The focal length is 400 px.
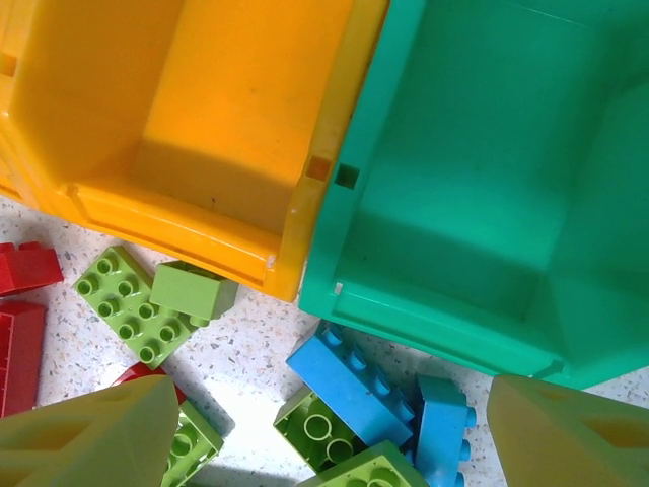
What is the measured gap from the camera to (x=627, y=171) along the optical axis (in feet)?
0.54

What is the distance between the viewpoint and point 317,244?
137 millimetres

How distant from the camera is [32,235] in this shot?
22.3cm

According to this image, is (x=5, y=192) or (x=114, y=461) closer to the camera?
(x=114, y=461)

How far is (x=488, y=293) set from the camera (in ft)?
0.66

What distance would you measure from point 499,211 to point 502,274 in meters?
0.03

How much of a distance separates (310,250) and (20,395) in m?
0.19

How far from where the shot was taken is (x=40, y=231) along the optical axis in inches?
8.75

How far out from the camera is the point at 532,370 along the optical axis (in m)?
0.17

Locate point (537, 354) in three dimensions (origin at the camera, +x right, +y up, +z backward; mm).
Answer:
(87, -44, -161)

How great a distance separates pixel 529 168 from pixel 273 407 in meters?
0.18

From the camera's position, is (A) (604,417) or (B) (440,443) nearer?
(A) (604,417)

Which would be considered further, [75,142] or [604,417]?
[75,142]

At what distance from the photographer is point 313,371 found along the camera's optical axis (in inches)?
7.09

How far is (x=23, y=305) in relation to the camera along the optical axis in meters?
0.22

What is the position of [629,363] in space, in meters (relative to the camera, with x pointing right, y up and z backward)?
(0.105, -0.040, -0.136)

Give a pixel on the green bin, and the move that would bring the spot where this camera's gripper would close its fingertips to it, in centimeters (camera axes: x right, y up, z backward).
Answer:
(487, 152), offset (7.9, 8.2, -10.4)

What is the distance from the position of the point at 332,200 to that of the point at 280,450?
15.7 centimetres
